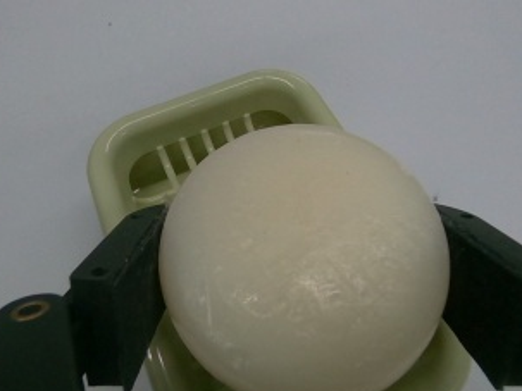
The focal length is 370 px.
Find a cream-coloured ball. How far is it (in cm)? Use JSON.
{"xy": [305, 259], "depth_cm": 6.9}
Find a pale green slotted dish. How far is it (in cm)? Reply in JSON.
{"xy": [154, 145], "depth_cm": 13.6}
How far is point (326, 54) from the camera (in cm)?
18.4
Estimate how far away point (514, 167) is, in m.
0.158
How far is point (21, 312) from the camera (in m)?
0.064
